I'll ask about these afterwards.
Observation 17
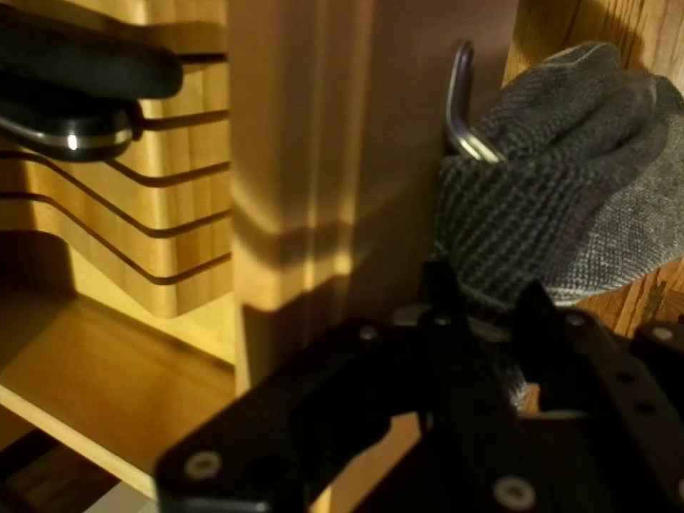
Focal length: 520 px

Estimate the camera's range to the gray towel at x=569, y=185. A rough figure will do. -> roughly 0.15 m
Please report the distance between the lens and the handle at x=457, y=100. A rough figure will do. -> roughly 0.16 m
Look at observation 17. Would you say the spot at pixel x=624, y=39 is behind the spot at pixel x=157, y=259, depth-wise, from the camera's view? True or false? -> true
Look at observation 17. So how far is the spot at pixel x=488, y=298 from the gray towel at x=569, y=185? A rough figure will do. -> roughly 0.04 m
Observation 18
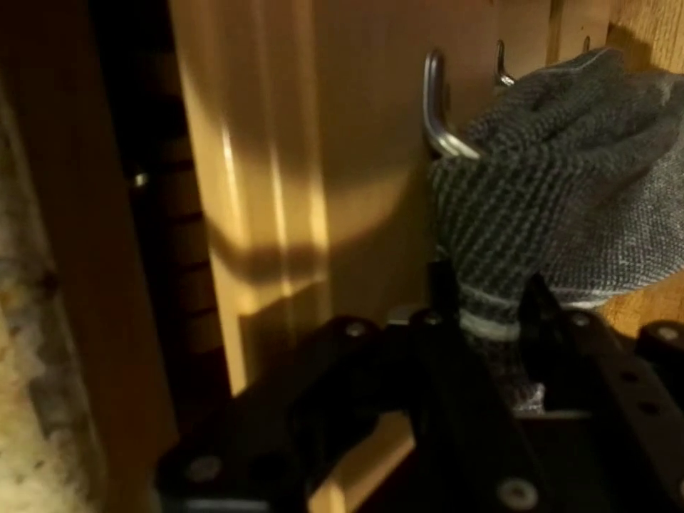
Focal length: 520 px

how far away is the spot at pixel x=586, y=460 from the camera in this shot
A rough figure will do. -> roughly 0.08 m
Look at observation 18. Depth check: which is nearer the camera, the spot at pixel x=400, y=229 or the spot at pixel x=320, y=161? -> the spot at pixel x=320, y=161
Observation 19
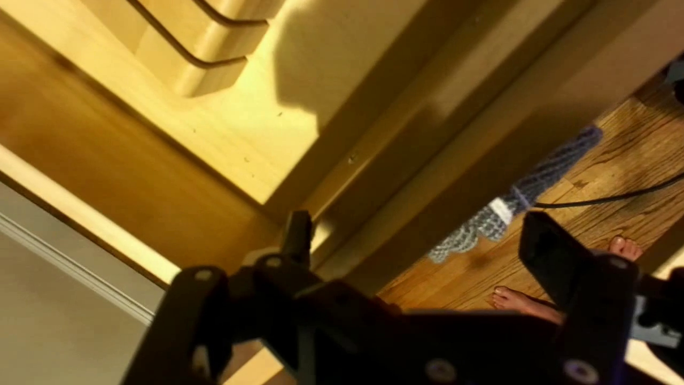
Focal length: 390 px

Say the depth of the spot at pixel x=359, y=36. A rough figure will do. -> roughly 0.19 m
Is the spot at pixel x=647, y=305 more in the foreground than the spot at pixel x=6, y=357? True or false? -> true
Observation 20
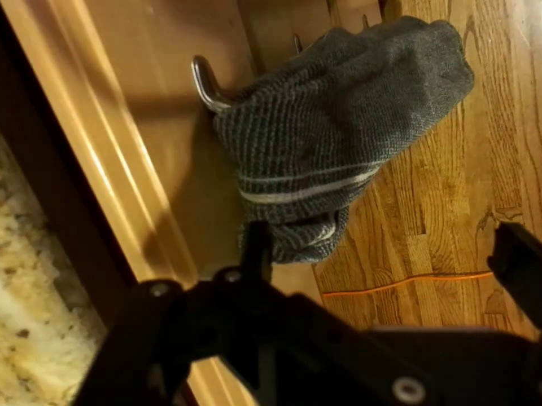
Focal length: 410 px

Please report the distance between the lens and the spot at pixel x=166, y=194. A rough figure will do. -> roughly 0.19 m
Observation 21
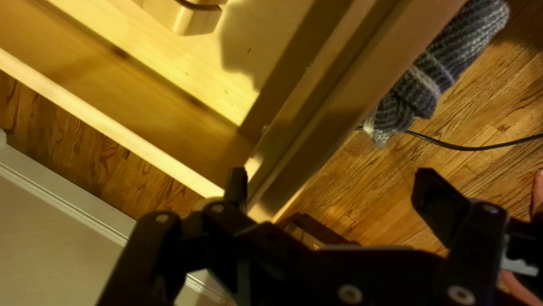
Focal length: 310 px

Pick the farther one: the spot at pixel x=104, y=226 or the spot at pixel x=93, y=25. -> the spot at pixel x=104, y=226
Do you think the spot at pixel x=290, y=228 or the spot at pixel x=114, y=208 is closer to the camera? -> the spot at pixel x=290, y=228
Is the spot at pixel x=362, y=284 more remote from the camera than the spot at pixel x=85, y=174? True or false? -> false
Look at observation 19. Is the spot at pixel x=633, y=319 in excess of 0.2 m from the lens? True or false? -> false
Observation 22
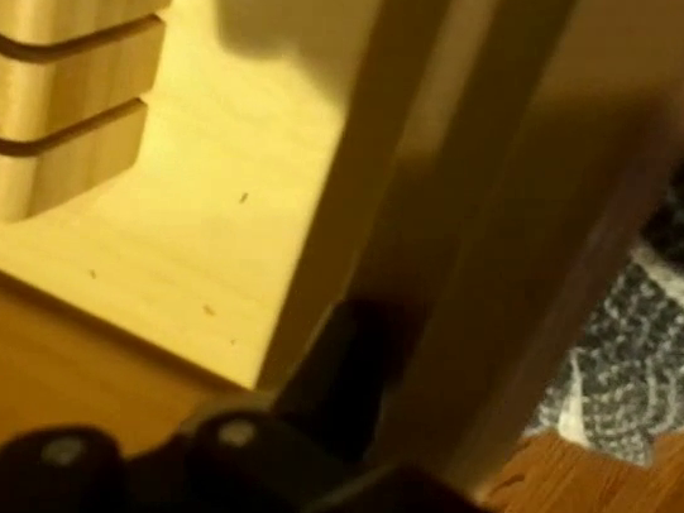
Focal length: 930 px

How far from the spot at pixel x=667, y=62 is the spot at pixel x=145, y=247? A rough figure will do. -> roughly 0.17 m
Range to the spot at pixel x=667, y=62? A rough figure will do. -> roughly 0.11 m
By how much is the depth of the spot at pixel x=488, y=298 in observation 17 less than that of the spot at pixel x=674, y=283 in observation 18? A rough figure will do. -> 0.68 m
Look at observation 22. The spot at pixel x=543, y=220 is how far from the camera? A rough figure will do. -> roughly 0.12 m
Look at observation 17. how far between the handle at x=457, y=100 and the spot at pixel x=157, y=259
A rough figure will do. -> roughly 0.13 m
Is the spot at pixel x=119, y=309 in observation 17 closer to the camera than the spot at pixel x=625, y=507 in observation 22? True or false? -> true
